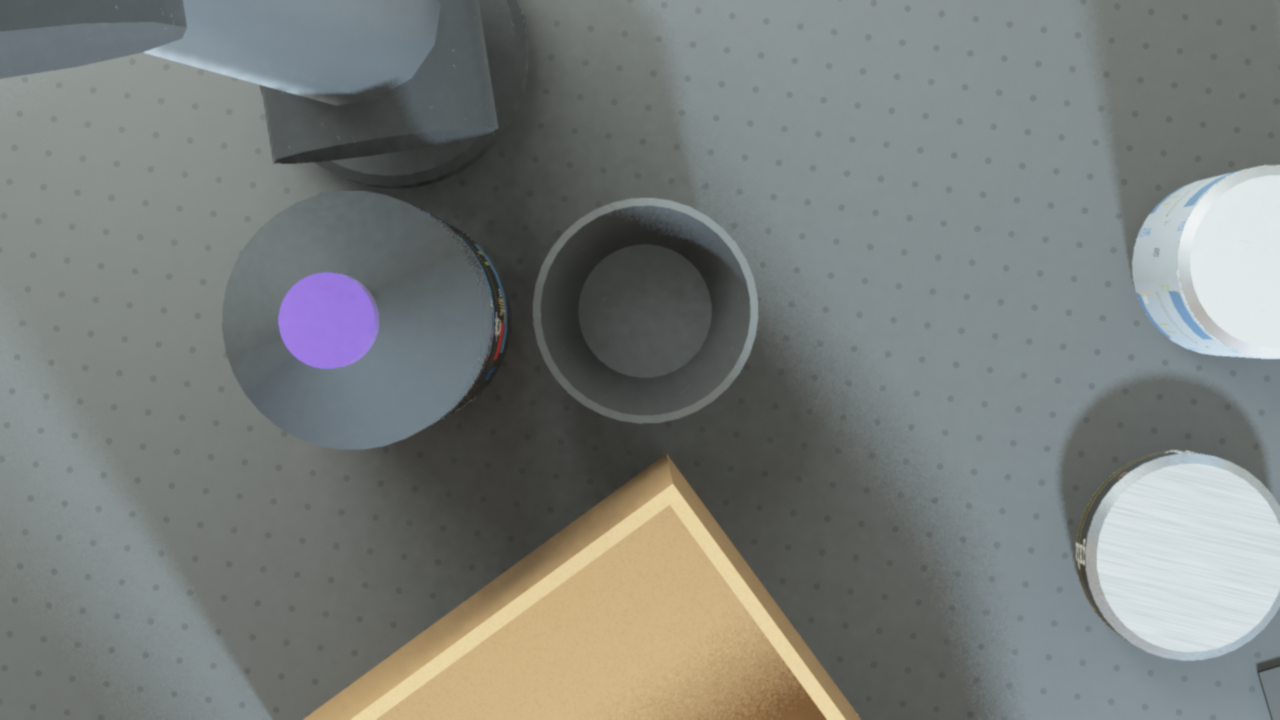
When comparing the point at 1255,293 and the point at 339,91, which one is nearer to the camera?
the point at 339,91

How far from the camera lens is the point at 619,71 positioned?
1209 mm

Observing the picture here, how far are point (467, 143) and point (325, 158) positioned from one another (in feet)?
0.313

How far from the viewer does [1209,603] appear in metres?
1.177

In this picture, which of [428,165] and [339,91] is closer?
[339,91]

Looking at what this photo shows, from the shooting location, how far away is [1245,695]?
47.75 inches

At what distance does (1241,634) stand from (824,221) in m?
0.241

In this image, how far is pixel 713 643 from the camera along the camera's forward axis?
1209mm

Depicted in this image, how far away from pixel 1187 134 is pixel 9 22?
71.6cm

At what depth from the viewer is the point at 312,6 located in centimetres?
84.9

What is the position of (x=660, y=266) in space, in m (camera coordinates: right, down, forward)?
(0.009, -0.039, 1.206)

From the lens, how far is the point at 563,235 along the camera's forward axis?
3.696 ft

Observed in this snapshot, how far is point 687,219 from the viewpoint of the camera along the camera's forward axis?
1.136 metres

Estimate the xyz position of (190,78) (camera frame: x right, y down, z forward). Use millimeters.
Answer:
(-188, -118, 1209)

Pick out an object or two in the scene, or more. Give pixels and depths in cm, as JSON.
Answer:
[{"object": "can", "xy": [1181, 554], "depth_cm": 117.7}, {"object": "bottle", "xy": [363, 320], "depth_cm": 89.9}]

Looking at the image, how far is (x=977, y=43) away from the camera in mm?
1209

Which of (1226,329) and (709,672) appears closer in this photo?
(1226,329)

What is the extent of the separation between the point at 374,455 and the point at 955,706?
266 mm
